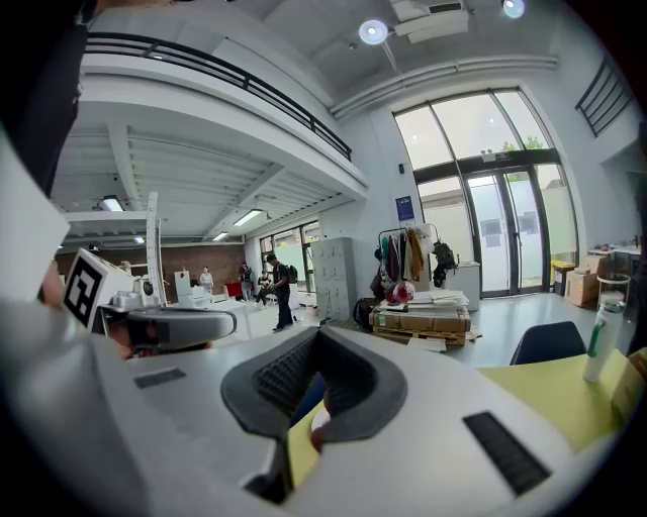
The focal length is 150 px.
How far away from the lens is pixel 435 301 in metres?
1.567

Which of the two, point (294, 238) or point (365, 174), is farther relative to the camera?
point (294, 238)

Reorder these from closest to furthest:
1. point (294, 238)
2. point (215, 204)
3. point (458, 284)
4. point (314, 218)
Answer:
point (458, 284)
point (215, 204)
point (314, 218)
point (294, 238)

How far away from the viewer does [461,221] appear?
2.306 metres

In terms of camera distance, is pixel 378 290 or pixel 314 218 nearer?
pixel 378 290

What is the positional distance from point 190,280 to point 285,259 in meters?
3.695

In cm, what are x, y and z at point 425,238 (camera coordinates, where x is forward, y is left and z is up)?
(226.4, -171.4, 26.8)

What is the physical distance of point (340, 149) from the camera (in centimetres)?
297.4

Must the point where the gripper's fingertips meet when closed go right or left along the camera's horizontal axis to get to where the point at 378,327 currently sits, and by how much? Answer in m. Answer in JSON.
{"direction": "right", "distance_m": 0.780}

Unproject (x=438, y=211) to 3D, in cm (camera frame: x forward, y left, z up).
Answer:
(256.9, -231.8, 86.9)

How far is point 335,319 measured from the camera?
10.671 feet

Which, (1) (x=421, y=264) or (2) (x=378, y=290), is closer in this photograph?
(1) (x=421, y=264)

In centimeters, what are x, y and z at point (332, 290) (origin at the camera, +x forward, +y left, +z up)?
(331.7, -21.3, -78.7)

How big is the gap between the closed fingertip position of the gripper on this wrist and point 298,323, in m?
3.525

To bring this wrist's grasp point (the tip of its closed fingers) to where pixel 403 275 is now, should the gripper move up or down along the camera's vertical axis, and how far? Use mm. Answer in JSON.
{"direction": "down", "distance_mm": 280}

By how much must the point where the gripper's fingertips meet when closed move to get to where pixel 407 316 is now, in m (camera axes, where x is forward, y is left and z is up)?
(1.583, -1.077, -0.722)

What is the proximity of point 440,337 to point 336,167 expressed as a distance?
2802 mm

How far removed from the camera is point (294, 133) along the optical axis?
59.19 inches

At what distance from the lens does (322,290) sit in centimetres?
348.0

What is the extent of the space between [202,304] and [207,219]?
7.554 feet

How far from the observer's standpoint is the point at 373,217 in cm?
311.6

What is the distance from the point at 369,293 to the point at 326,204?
2386 mm

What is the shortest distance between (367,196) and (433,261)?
6.305ft

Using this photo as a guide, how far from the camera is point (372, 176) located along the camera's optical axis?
3.051 m

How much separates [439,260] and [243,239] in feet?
20.332

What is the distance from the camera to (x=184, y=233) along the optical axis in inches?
168.99

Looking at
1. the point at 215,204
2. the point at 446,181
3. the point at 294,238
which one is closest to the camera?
the point at 446,181
